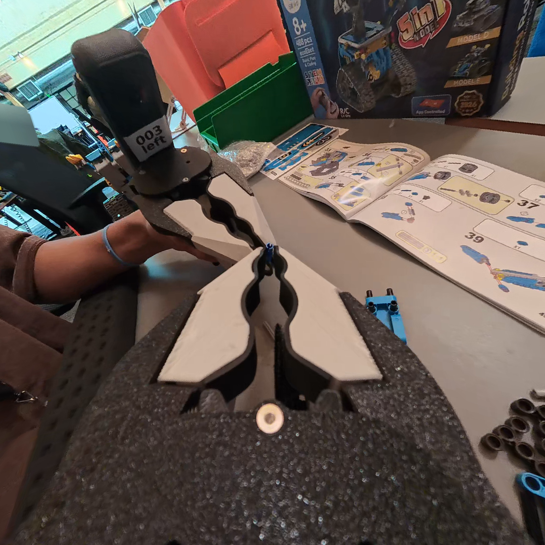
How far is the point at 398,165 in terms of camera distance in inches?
10.95

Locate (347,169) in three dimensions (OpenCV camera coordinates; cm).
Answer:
(10.2, -14.1, 31.3)

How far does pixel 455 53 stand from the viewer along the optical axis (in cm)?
26.6

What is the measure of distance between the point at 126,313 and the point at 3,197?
3.92 m

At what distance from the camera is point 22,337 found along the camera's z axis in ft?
0.90

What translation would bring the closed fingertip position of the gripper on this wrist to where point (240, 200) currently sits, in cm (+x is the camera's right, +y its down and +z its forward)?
(-2.5, -4.3, 3.3)

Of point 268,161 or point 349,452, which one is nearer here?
point 349,452

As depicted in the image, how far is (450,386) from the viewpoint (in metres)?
0.14

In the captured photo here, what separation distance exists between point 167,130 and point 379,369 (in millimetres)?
241

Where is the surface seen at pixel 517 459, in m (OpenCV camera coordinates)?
(0.125, 0.095, 0.116)

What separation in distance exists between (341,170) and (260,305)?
226 millimetres

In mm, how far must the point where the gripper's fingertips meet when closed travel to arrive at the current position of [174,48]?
726

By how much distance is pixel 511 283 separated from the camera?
16.4cm

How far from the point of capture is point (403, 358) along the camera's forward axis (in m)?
0.07

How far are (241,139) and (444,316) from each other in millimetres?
503

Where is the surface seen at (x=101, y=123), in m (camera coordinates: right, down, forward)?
(-1.497, -1.304, 1.999)

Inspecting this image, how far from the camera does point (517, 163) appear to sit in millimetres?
228

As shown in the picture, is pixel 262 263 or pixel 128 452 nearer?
pixel 128 452

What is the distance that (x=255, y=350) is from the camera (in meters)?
0.08

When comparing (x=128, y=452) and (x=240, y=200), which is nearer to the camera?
(x=128, y=452)

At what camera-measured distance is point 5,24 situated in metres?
3.76

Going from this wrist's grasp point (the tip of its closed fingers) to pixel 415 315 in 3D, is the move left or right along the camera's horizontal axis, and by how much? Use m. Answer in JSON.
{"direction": "right", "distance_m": 0.112}

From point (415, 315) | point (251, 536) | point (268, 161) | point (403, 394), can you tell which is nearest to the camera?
point (251, 536)

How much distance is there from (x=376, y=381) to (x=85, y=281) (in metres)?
0.41

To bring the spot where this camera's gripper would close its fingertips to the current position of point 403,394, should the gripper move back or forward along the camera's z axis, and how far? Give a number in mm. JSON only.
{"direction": "back", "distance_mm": 92}

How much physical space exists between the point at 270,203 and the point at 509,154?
0.929 ft

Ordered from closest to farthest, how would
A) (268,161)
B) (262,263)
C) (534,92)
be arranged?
(262,263), (534,92), (268,161)
